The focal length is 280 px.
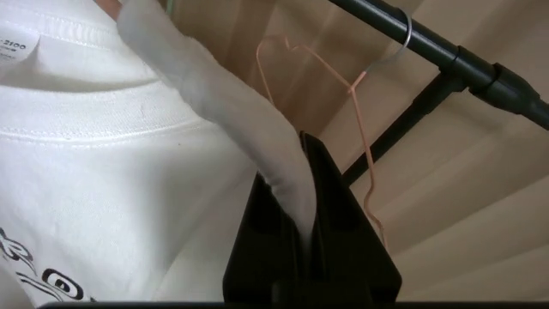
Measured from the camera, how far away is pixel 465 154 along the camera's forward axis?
52.6 cm

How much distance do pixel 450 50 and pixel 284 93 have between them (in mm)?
385

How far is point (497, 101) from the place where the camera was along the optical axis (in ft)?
0.85

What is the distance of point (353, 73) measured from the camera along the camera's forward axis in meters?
0.51

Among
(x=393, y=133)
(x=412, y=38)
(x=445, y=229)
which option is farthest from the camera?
(x=445, y=229)

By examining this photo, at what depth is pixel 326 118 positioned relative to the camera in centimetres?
59.0

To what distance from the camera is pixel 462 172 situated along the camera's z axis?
1.815 ft

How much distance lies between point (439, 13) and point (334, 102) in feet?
0.73

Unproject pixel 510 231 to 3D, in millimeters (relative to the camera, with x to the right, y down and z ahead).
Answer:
(515, 167, 592)

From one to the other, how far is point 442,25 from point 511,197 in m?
0.38

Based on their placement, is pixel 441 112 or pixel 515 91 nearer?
pixel 515 91

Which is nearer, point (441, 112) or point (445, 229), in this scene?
point (441, 112)

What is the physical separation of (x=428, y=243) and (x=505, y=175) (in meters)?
0.28

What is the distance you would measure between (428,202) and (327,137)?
28.1 cm

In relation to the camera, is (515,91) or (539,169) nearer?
(515,91)

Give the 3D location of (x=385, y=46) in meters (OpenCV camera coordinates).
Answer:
(0.191, -0.182, 0.466)

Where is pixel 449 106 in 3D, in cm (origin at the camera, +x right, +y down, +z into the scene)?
(31.1, -8.3, 48.2)

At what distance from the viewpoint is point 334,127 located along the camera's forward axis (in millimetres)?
594

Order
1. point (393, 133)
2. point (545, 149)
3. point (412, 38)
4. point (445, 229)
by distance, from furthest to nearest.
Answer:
point (445, 229) → point (545, 149) → point (393, 133) → point (412, 38)

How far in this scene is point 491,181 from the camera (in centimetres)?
53.7

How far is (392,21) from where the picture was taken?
9.73 inches

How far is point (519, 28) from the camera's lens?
1.258ft

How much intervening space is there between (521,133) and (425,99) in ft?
1.00
